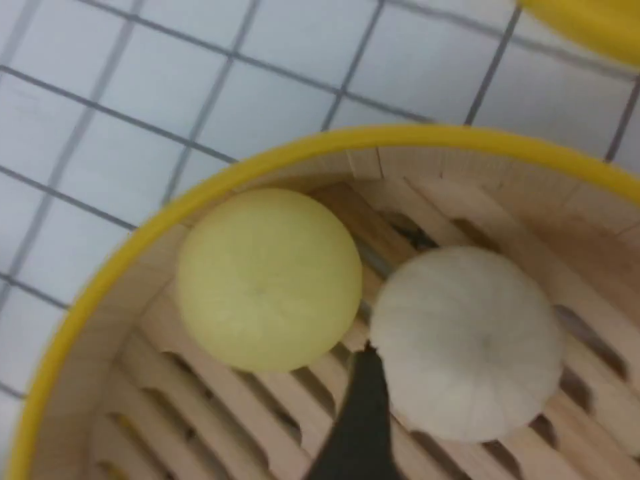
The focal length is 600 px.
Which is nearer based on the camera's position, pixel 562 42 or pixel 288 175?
pixel 288 175

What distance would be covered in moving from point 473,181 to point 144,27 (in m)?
0.177

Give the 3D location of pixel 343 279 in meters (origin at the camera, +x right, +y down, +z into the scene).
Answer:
(0.007, 0.012, 0.188)

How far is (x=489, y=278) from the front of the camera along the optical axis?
174mm

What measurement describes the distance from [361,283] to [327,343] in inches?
0.89

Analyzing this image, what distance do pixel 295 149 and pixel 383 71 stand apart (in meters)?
0.084

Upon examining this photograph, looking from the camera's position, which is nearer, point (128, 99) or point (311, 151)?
point (311, 151)

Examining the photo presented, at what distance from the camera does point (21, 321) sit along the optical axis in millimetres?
276

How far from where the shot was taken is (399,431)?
0.200 m

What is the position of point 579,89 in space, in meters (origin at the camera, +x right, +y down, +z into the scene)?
(0.095, -0.055, 0.229)

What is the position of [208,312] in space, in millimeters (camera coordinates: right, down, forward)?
(-35, 23, 189)

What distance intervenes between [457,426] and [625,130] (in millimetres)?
127

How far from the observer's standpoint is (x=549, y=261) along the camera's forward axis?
194 millimetres

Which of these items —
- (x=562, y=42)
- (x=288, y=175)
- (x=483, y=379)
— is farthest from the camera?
(x=562, y=42)

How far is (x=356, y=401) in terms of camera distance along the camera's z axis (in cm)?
9.4

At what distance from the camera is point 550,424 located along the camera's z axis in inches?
7.56

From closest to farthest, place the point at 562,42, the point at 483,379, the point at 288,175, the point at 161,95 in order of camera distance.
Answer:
the point at 483,379, the point at 288,175, the point at 562,42, the point at 161,95

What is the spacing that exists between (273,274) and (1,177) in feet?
0.609

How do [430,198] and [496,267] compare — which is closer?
[496,267]

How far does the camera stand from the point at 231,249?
0.187 metres

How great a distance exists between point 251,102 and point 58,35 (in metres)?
0.113

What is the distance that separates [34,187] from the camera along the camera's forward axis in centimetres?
28.8

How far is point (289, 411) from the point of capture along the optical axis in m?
0.210
